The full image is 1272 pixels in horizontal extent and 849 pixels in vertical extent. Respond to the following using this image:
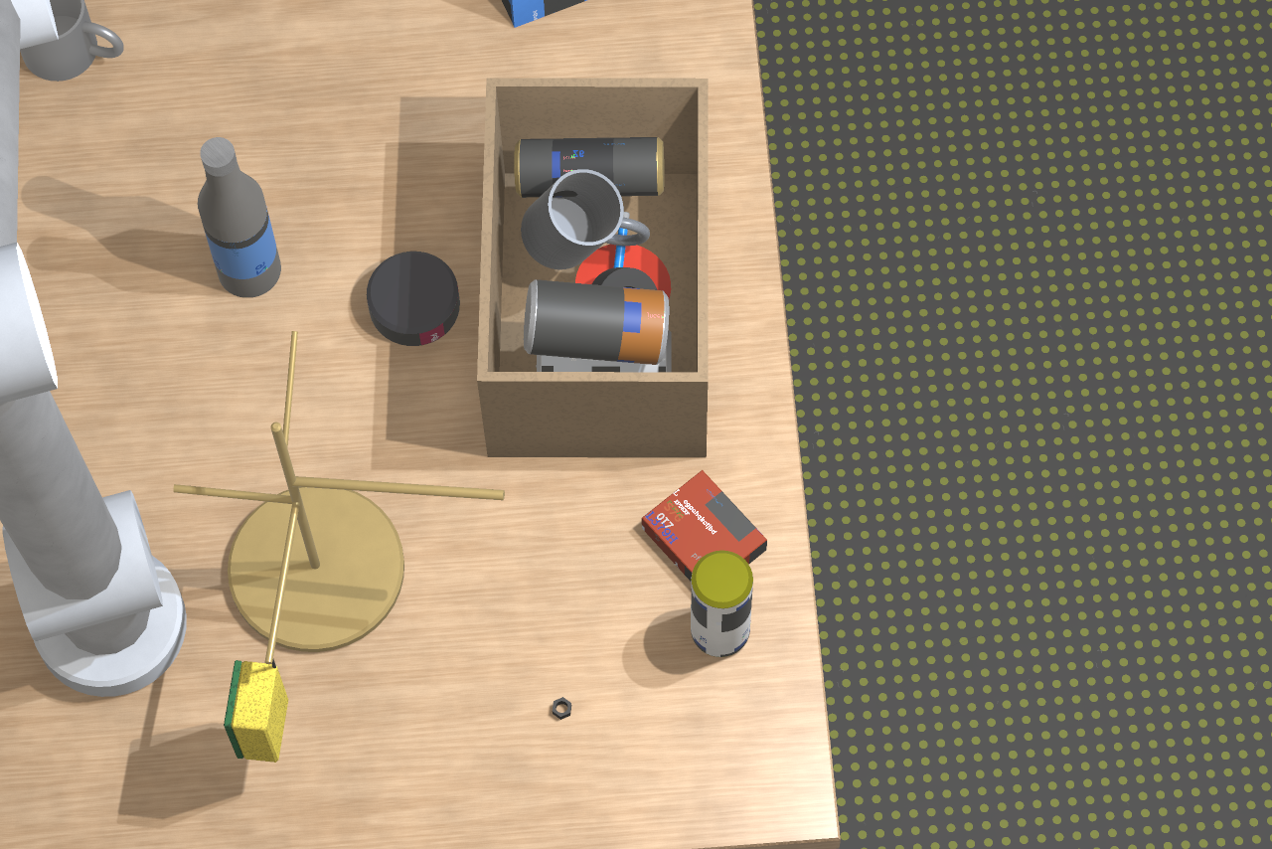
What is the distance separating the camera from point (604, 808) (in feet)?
9.236

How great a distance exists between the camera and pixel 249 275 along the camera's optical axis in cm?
297.5

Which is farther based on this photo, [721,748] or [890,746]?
[890,746]

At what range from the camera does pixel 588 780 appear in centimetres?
282.5

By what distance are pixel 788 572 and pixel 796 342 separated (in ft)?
2.889

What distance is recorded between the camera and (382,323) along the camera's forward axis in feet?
9.741

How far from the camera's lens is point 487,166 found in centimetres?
287.6

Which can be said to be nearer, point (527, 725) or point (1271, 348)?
point (527, 725)

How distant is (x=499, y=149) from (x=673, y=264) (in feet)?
0.653

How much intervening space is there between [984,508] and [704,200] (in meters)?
0.920

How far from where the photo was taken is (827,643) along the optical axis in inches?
141.83

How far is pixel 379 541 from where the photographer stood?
9.522 ft

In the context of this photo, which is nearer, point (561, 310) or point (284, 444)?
point (284, 444)

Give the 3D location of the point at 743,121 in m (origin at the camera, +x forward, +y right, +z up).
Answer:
(3.084, 0.103, 0.289)

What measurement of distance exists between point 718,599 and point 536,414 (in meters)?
0.250

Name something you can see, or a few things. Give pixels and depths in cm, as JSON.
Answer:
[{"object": "sponge", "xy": [255, 711], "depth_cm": 270.3}, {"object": "can", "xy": [595, 322], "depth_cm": 281.7}]

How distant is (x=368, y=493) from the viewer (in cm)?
293.6

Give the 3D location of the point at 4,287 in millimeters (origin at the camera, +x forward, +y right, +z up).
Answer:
(2149, -421, 91)
